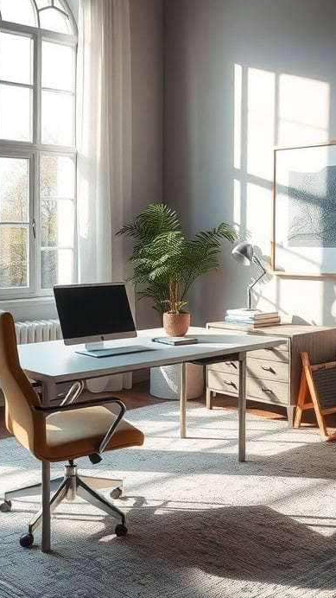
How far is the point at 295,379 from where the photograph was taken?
490cm

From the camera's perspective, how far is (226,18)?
231 inches

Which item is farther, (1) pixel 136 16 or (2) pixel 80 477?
(1) pixel 136 16

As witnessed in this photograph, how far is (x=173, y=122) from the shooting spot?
6.37 m

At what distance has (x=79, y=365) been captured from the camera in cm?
326

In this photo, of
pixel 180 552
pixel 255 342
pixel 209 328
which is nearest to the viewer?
pixel 180 552

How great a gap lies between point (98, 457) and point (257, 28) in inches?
149

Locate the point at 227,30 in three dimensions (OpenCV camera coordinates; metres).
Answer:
(0.47, -2.11, 5.87)

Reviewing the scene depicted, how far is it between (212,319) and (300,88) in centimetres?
193

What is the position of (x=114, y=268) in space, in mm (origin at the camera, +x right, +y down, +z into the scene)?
(-427, -245, 6011)

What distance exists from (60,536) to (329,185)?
3.15 m

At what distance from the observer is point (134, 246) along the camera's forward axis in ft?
20.2

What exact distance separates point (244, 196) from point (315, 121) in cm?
83

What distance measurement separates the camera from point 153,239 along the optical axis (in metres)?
5.92

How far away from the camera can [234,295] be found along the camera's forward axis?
5.97 m

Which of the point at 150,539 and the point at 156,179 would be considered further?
the point at 156,179

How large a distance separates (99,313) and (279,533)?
1.29 meters

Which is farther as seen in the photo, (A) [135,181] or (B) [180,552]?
(A) [135,181]

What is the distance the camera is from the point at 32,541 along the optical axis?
3041 millimetres

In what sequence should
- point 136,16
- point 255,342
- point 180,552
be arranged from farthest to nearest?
point 136,16, point 255,342, point 180,552

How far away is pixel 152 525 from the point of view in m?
3.29

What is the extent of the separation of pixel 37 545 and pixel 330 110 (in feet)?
11.7

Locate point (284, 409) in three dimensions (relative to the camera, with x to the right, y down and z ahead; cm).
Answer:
(85, 80, 549)
